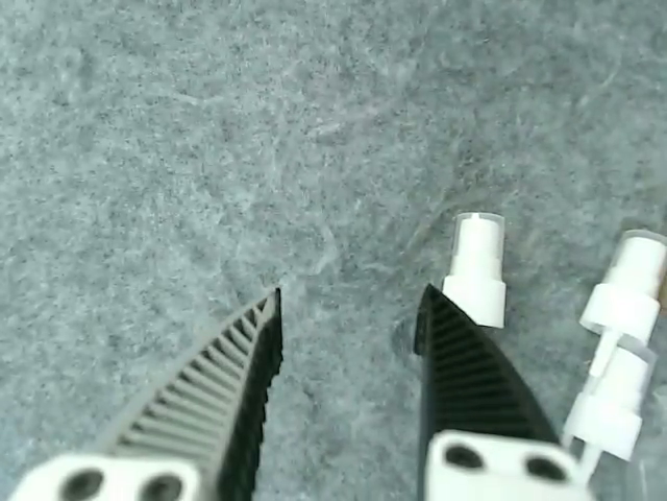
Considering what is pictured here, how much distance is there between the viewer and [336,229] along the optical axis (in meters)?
0.184

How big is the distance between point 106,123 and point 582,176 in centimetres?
19.1

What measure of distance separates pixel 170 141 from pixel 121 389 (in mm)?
97

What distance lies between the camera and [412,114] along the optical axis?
191mm

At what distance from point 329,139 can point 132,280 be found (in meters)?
0.094

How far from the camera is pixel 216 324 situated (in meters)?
0.180

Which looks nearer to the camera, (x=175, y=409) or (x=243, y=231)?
(x=175, y=409)

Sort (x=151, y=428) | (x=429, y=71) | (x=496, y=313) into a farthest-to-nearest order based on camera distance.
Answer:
(x=429, y=71)
(x=496, y=313)
(x=151, y=428)

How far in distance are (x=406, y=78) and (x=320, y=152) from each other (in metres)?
0.048

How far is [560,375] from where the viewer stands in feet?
0.602

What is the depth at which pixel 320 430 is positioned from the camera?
0.178 m

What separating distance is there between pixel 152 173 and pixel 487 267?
0.133 meters

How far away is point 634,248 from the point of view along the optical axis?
17.5cm

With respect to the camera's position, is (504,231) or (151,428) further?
(504,231)

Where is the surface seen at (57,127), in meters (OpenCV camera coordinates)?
(-0.109, -0.050, 0.188)

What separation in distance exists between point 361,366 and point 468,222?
0.222 feet

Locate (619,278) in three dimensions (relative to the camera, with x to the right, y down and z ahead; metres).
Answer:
(0.105, 0.009, 0.173)

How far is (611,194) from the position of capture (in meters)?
0.189

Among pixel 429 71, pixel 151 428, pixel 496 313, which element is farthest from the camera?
pixel 429 71

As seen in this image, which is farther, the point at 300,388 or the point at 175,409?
the point at 300,388

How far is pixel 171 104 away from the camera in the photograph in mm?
189

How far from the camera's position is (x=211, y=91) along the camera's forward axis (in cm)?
19.0

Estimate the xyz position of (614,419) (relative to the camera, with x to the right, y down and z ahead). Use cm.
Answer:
(9.8, 5.8, 16.5)
